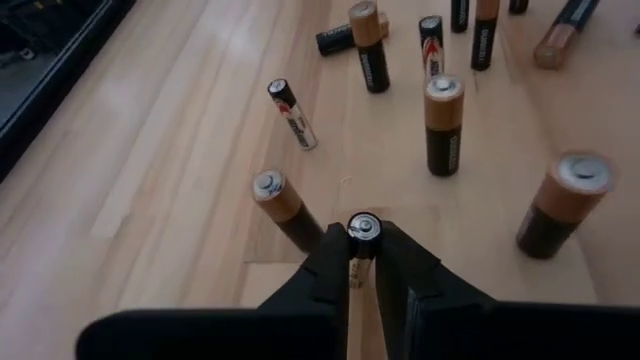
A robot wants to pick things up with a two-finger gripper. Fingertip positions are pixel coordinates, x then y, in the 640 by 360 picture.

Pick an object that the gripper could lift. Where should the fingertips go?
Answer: [[399, 144], [492, 141]]

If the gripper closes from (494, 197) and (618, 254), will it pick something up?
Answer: Yes

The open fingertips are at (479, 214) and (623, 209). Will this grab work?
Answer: Yes

